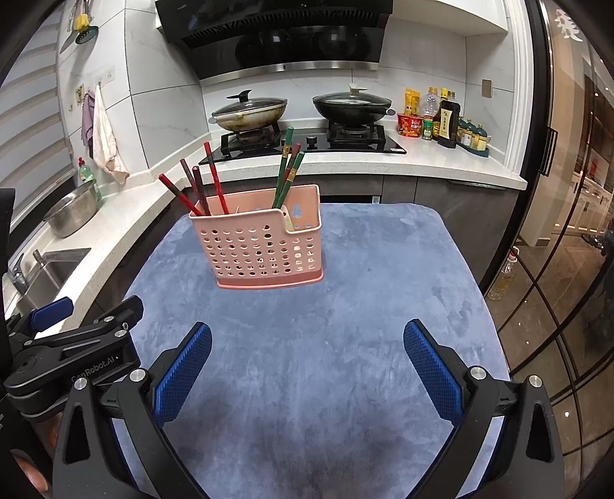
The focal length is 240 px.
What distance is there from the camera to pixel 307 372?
0.278 meters

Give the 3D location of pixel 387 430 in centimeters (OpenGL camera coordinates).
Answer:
(9.1, -19.8, -21.0)

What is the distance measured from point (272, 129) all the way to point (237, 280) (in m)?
0.856

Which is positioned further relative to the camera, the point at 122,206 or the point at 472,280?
the point at 122,206

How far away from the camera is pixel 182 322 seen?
341mm

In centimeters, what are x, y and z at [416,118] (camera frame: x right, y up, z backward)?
(49.5, 64.3, -87.3)

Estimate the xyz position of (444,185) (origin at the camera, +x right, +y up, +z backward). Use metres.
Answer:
(0.468, 0.250, -0.692)

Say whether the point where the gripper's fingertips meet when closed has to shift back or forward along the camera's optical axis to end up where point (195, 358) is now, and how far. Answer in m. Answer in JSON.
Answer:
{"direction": "back", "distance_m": 0.035}

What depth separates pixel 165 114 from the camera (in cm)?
71.0

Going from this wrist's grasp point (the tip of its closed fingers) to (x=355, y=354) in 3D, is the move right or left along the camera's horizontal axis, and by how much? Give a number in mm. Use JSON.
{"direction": "right", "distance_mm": 61}

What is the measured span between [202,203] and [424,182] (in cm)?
67.8

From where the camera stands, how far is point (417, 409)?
0.223m

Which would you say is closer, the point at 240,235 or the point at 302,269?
the point at 240,235

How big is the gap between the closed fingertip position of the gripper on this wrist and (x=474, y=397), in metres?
0.093

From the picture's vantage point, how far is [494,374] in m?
0.228

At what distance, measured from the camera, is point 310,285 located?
388 mm

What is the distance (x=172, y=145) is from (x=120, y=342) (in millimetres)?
1011

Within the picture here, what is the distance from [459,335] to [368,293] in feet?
0.531

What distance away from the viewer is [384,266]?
0.407m

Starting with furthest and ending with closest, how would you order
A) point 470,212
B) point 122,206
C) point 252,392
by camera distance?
point 470,212 > point 122,206 > point 252,392

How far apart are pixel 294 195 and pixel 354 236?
0.580ft

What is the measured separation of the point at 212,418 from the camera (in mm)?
231

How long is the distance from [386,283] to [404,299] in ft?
0.139

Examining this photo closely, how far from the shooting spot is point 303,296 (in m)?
0.371

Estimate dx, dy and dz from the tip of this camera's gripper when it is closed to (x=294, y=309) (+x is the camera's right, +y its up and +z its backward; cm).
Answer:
(-2.1, -4.1, -22.5)

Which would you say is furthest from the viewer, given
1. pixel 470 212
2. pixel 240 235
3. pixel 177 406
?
pixel 470 212

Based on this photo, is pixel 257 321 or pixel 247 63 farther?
pixel 247 63
